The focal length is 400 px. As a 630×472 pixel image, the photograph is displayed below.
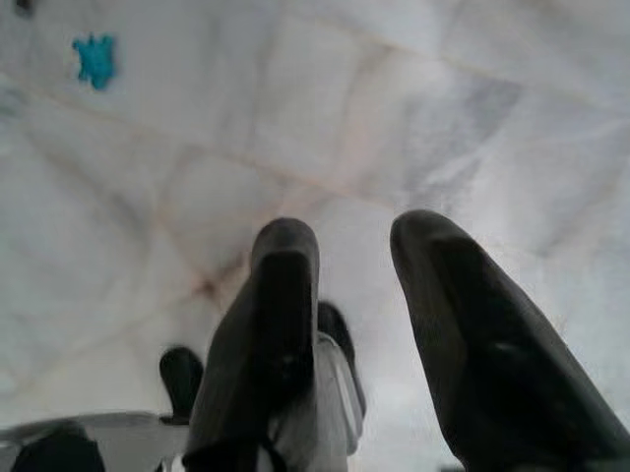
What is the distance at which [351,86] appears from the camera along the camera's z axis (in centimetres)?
65.0

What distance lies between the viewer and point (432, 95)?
637 mm

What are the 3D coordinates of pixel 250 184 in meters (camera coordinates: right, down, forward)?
(-0.107, -0.078, 0.657)

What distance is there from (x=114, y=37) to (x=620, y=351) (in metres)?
0.976

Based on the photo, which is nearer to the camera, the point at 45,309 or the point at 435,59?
the point at 435,59

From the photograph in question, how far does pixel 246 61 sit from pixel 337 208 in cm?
29.5

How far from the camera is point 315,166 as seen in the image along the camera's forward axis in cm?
64.9

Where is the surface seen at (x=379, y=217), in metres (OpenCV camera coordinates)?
(0.103, -0.022, 0.637)

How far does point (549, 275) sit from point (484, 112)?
0.274 metres

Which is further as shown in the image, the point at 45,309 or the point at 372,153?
the point at 45,309

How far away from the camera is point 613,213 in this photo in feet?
1.984

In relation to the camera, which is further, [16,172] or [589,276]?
[16,172]

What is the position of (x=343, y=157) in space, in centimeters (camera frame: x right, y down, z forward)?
(4.5, -12.0, 64.6)

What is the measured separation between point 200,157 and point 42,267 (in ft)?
1.220

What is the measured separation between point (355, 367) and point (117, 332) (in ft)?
1.340

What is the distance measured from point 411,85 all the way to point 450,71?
0.212ft

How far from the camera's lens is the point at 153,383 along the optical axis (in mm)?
664

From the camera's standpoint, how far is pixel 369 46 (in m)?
0.650

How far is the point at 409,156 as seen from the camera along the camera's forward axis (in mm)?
636

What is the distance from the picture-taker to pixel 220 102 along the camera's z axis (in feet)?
2.199

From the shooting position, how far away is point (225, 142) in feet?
2.180
